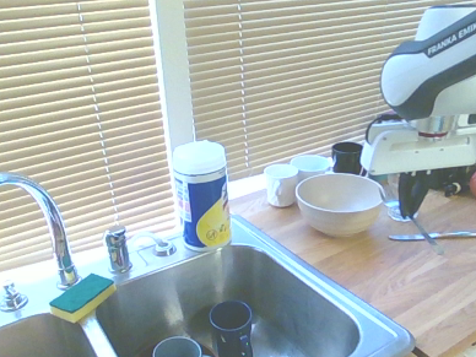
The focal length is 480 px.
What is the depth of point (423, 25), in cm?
67.7
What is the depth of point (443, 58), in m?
0.536
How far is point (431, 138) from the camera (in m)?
0.738
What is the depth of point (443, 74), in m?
0.537
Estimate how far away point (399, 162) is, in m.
0.763
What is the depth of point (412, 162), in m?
0.768
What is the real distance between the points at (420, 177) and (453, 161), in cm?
5.6
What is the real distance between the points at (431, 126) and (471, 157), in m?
0.123
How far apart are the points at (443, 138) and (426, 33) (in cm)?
17.5
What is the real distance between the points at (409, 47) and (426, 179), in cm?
28.6
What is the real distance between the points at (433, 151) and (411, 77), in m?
0.229
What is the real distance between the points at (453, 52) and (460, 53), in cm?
1.0
